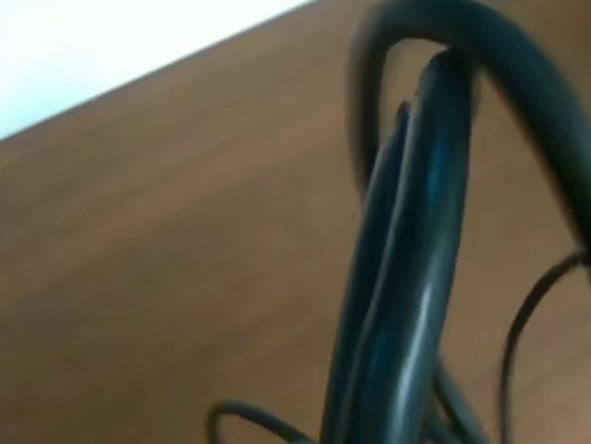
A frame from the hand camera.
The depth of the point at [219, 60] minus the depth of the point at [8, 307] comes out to 132 mm.
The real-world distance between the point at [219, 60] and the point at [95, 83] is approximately 107 mm.
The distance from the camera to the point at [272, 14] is 694 mm.
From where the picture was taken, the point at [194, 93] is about 644 mm away.
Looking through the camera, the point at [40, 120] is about 633 mm away.
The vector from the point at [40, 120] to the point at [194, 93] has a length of 128 mm.
